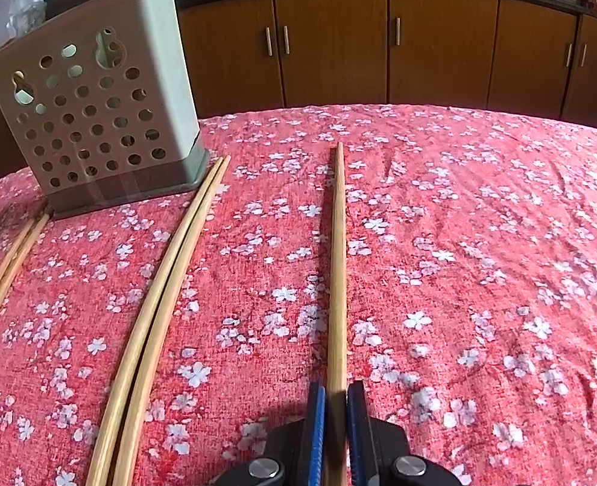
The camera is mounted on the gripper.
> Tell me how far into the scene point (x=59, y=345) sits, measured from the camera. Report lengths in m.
0.16 m
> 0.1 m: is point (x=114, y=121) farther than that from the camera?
yes
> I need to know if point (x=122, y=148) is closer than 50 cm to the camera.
yes
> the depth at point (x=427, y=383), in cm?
12 cm
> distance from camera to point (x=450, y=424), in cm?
11 cm
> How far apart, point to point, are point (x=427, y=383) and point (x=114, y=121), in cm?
22 cm
